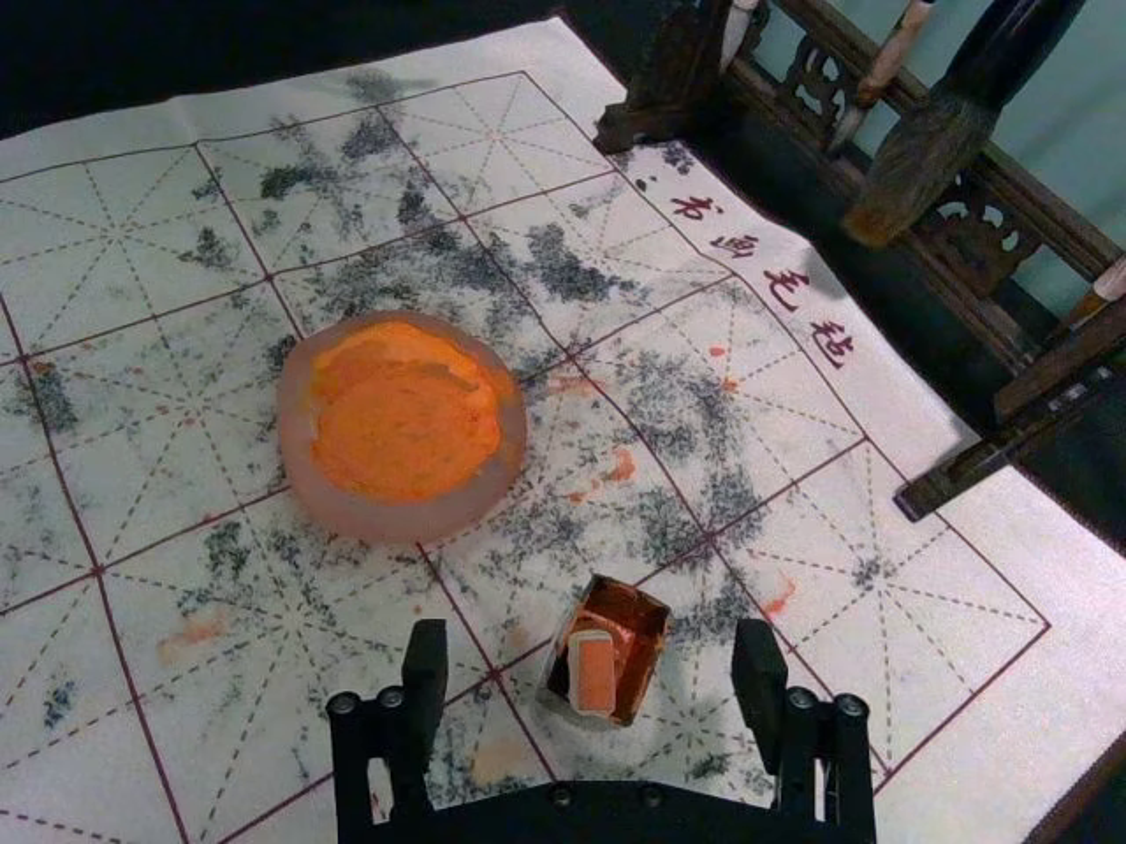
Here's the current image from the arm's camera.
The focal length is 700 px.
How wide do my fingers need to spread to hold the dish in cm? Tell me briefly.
The width across the dish works out to 9.2 centimeters.
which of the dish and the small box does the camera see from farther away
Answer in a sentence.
Of the dish and the small box, the one with the larger depth is the dish.
